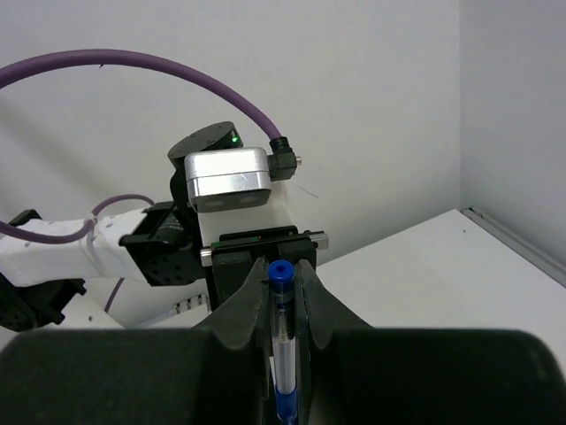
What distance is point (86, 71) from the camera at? About 0.621 m.
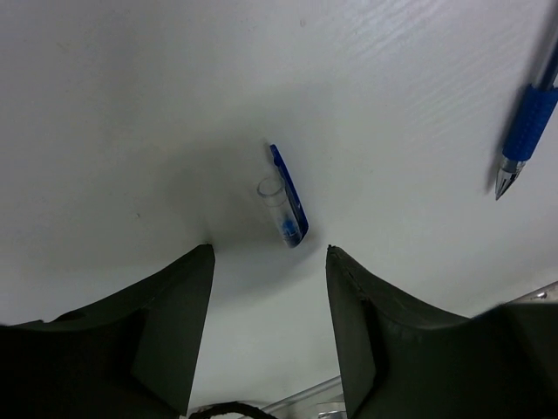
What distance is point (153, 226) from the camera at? About 0.137 m.
